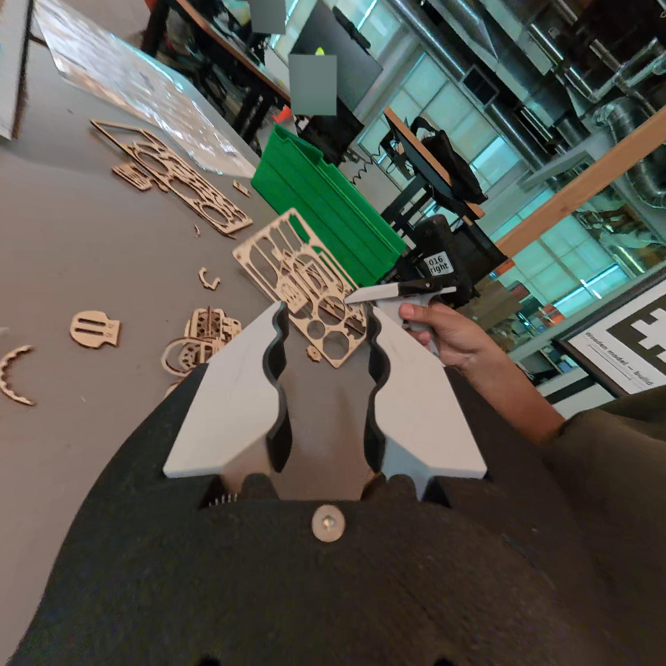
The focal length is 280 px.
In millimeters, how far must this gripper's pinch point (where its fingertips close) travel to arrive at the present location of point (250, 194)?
403

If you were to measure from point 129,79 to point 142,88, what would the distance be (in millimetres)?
17

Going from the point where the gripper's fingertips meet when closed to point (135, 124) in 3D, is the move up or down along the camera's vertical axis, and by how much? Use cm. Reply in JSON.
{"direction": "up", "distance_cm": 25.0}

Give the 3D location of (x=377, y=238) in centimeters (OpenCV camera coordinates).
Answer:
(7.2, -15.2, 44.8)

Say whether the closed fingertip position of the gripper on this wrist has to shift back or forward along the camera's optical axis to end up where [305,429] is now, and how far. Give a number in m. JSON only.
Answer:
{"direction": "forward", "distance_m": 0.082}

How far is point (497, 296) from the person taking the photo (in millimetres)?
3922

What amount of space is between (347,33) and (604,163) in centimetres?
500.0

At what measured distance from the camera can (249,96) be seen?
2487 millimetres

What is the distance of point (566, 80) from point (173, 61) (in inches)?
173.06

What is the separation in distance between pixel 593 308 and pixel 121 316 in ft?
13.967

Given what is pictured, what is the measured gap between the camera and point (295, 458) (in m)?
0.210

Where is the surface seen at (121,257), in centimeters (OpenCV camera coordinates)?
(-16.4, -5.9, 21.6)

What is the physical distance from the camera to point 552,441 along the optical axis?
255mm

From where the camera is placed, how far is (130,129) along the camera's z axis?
1.097 ft

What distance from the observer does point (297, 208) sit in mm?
479

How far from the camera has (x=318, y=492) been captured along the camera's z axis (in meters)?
0.205

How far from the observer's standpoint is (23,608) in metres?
0.097

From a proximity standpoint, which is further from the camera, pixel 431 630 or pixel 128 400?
pixel 128 400

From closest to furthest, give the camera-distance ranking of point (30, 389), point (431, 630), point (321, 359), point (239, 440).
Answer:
point (431, 630), point (239, 440), point (30, 389), point (321, 359)

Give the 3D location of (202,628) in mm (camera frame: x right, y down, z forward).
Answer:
(-18, 41, 39)

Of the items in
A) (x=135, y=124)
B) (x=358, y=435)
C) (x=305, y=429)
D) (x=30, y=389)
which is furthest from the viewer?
(x=135, y=124)

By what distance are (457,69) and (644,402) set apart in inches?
273.97

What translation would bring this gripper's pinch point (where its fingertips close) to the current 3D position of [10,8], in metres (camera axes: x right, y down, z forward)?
(-0.194, -0.181, 0.016)

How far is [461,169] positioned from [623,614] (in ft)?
5.483

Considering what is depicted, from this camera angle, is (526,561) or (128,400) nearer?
(526,561)

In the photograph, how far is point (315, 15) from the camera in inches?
190.82
